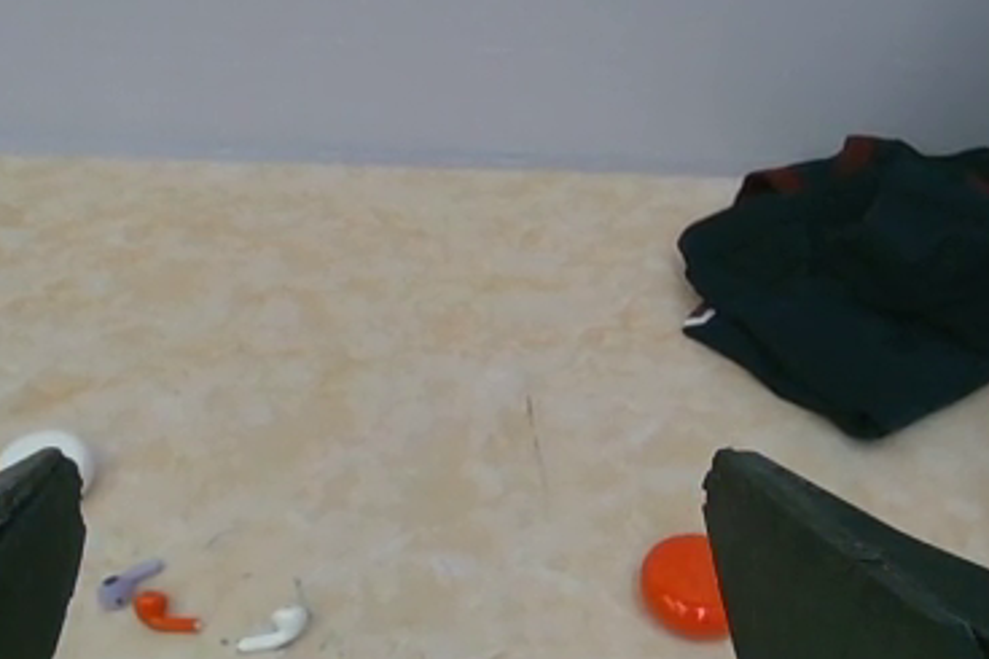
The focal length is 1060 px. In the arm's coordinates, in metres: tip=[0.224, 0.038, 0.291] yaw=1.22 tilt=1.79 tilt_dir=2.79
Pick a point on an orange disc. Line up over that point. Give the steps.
Orange disc: at (681, 587)
Spot straight below the gripper: below the picture
Gap right in the picture: about 0.107 m
Gap up in the picture: about 0.182 m
Picture right, in the arm's axes = (cos(yaw), sin(yaw)) = (cos(1.22), sin(1.22)) = (0.344, 0.939)
Picture up, in the arm's axes = (-sin(yaw), cos(yaw)) = (-0.939, 0.344)
Move = gap right * picture right + gap up * picture up = 0.107 * (0.344, 0.939) + 0.182 * (-0.939, 0.344) = (-0.134, 0.163) m
Target = tip + move = (0.224, 0.038) + (-0.134, 0.163) = (0.090, 0.201) m
Length of the move = sqrt((-0.134)^2 + 0.163^2) = 0.211 m
Already lined up (within 0.02 m)? 0.211 >= 0.02, so no
